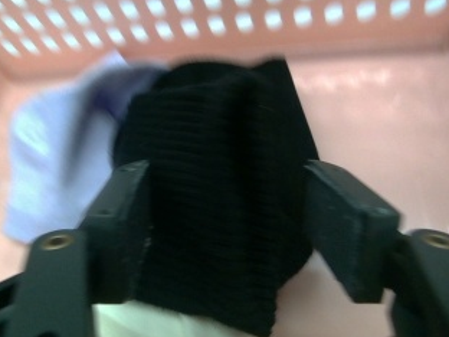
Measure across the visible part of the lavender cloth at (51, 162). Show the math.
True size: about 11.5 cm
Edge pixels: (11, 237), (111, 54)
Size in the image = sqrt((111 - 11)^2 + (237 - 54)^2) = 209 px
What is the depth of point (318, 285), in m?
0.125
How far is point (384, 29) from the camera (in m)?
0.159
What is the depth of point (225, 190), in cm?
9.0
